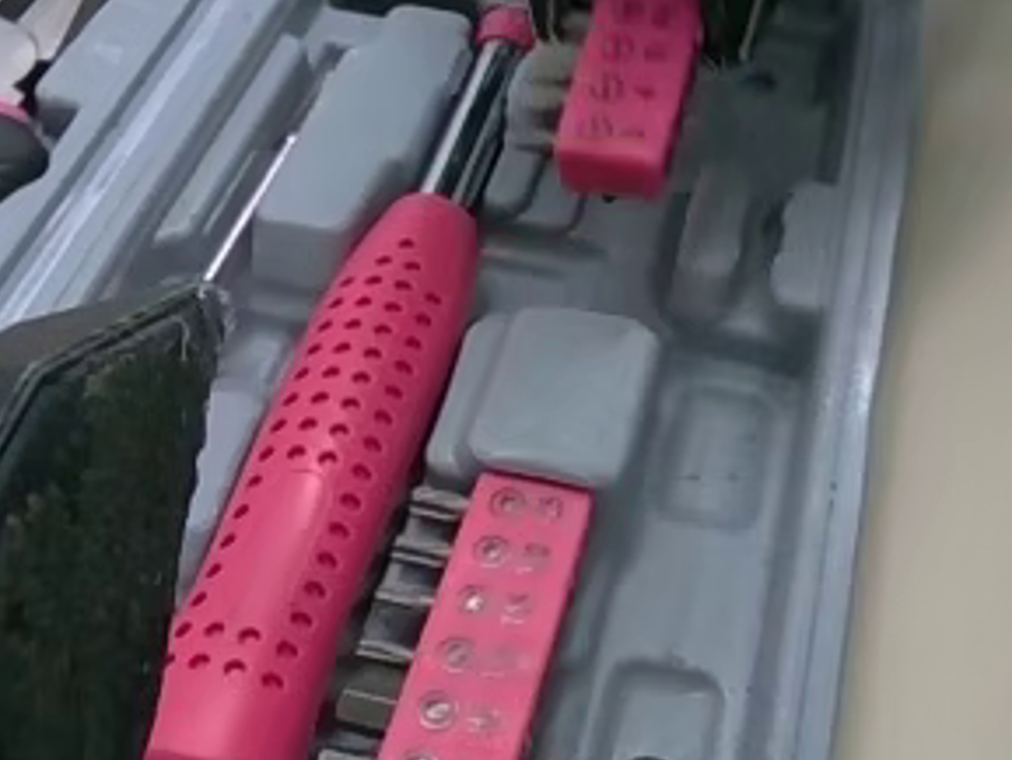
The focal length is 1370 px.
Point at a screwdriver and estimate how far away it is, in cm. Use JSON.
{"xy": [330, 460], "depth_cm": 18.2}
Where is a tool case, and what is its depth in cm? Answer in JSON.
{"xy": [688, 712], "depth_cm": 18.1}
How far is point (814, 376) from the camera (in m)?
0.197
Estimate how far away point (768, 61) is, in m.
0.256
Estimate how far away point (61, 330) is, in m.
0.081
